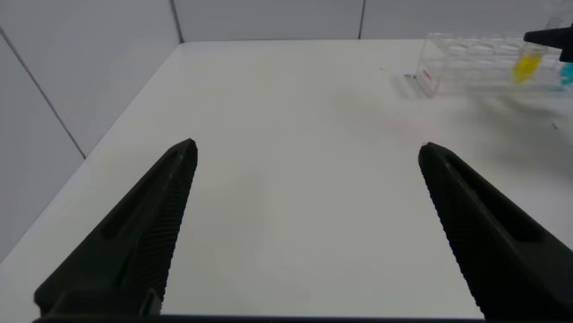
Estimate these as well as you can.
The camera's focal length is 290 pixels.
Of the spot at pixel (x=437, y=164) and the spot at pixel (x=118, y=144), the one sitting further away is the spot at pixel (x=118, y=144).
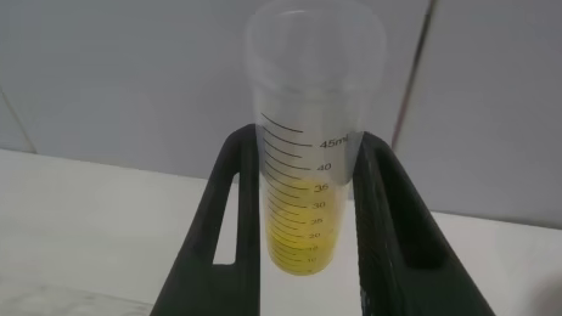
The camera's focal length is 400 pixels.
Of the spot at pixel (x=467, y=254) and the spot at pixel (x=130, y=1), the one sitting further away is the spot at pixel (x=467, y=254).
